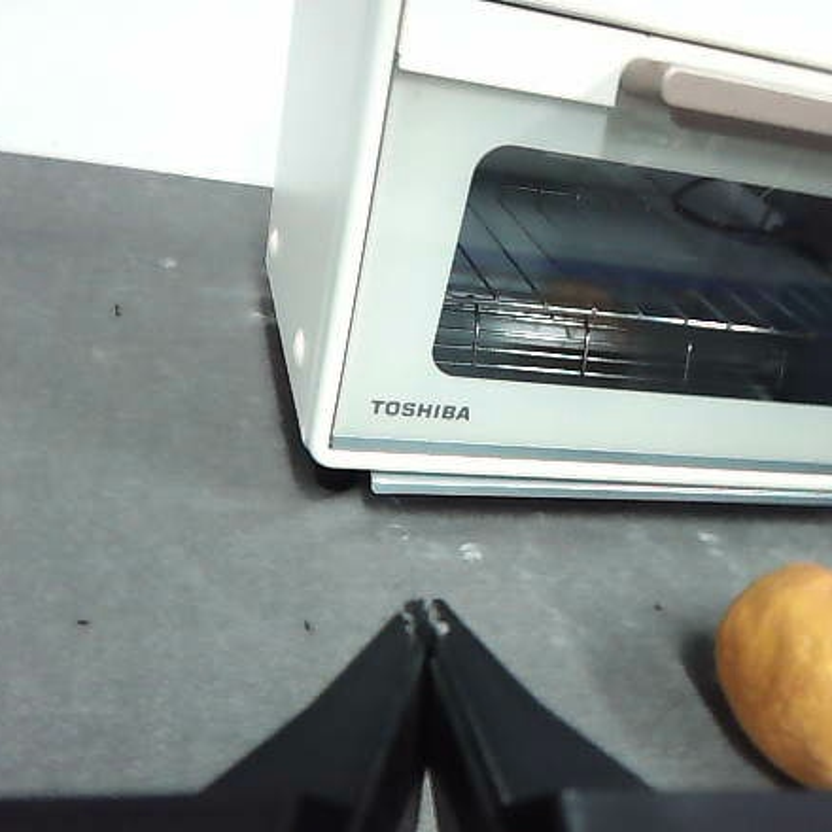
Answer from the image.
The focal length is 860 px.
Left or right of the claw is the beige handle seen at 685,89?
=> I'm going with right.
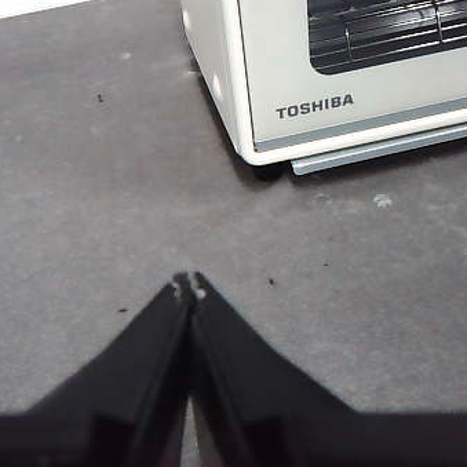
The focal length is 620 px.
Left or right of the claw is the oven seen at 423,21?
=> I'm going with right.
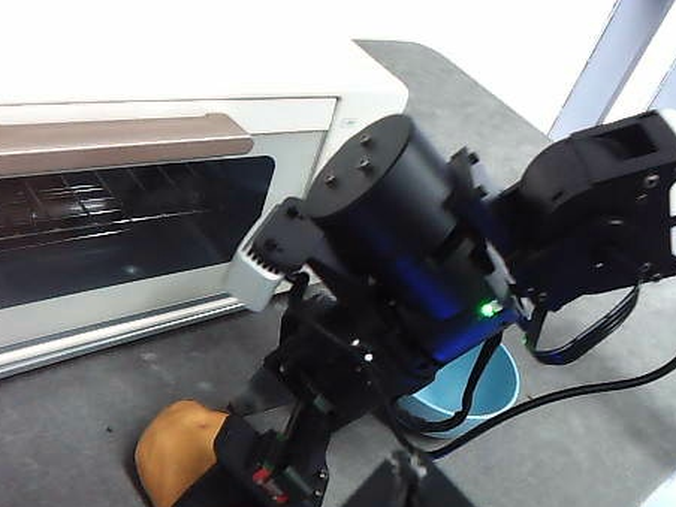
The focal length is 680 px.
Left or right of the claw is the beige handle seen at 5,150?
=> I'm going with left.
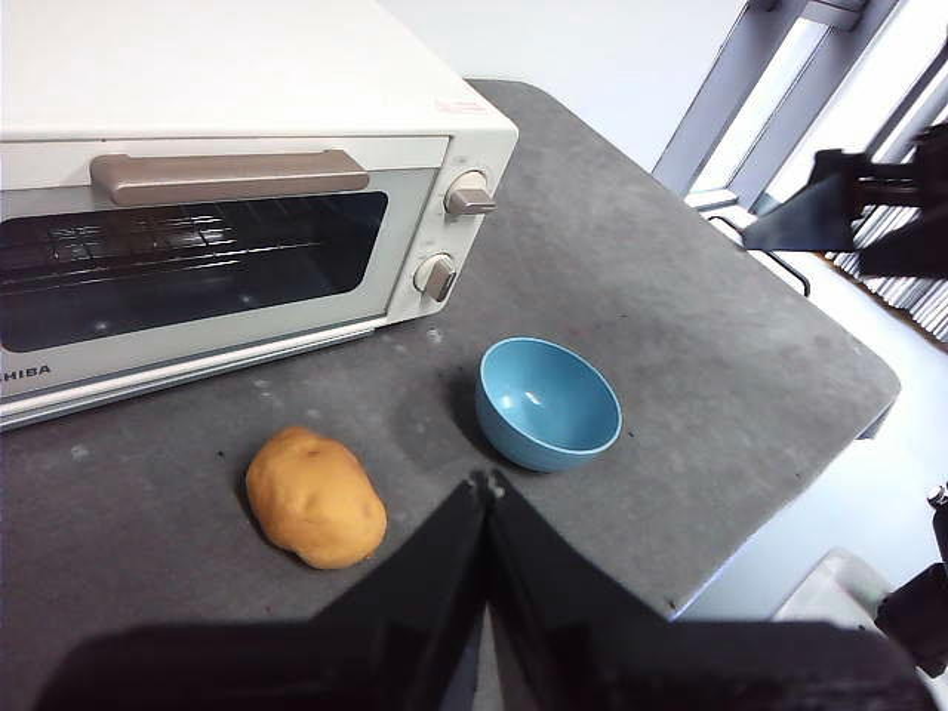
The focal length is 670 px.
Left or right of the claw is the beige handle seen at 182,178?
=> I'm going with left.
